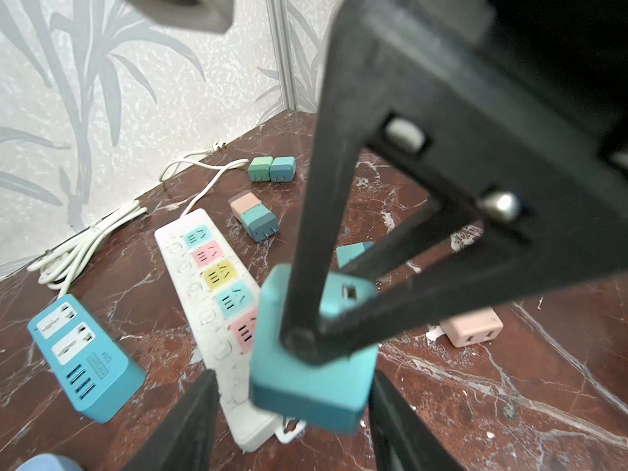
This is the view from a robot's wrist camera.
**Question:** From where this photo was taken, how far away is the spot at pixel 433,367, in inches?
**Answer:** about 9.6 inches

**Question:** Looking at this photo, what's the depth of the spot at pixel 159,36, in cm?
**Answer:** about 48.8 centimeters

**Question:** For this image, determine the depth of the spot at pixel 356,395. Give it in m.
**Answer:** about 0.086 meters

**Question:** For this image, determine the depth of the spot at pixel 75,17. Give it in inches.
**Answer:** about 15.3 inches

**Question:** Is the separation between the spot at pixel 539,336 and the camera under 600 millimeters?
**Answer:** yes

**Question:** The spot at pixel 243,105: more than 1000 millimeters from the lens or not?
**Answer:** no

